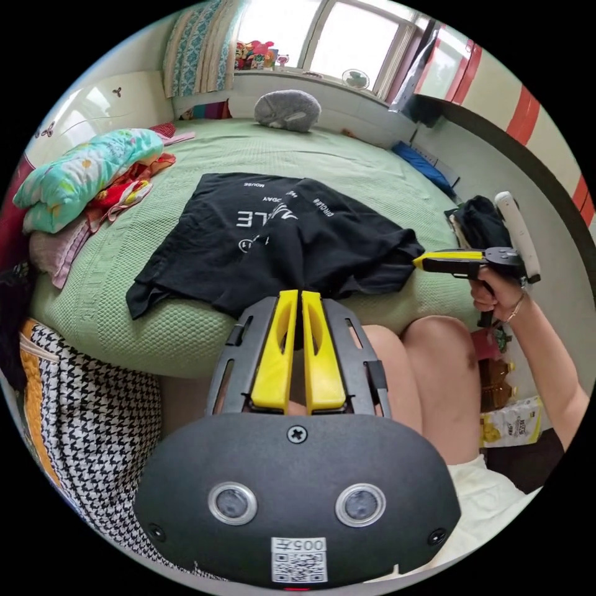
What's the depth to the spot at (427,343) in inches? Roughly is fine.
Answer:
About 12 inches.
I'm trying to tell which is farther from the camera, the spot at (398,312) or the spot at (344,155).
Answer:
The spot at (344,155).
Along the viewing direction, how far away is the spot at (197,327) in inches? Roughly is fine.
Answer:
About 10 inches.
